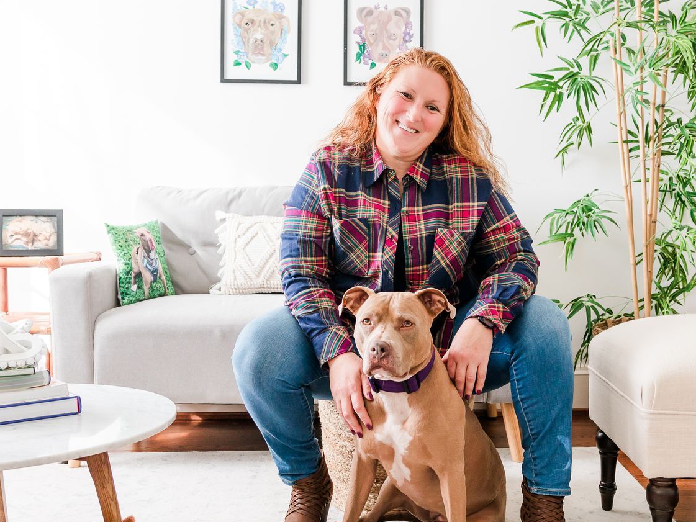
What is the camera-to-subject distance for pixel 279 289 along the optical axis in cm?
277

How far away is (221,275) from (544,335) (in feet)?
5.09

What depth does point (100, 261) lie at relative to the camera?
2.95 metres

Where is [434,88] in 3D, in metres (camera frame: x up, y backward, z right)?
(0.39, -1.71, 0.20)

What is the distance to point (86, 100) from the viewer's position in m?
3.29

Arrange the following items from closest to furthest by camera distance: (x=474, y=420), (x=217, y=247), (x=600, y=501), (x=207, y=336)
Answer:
(x=474, y=420)
(x=600, y=501)
(x=207, y=336)
(x=217, y=247)

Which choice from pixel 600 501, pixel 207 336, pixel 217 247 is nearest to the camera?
pixel 600 501

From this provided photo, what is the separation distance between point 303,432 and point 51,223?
5.66 feet

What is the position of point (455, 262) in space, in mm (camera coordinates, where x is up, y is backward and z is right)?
(-3, -1744, 249)

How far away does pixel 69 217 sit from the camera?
10.9ft

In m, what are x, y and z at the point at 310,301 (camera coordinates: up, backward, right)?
(-0.09, -1.70, -0.08)

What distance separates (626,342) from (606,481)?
0.45 m

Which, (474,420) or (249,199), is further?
(249,199)

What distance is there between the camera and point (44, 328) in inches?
117

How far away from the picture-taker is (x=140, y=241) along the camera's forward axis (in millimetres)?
2770

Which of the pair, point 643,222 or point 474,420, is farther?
point 643,222

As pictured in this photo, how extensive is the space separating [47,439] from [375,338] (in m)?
0.58

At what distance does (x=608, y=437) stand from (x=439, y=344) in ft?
1.77

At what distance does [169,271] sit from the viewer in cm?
295

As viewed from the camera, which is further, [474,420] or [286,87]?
[286,87]

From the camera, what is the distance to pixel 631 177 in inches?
118

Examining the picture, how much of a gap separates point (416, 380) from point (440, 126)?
2.00 ft

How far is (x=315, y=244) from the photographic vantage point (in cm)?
178
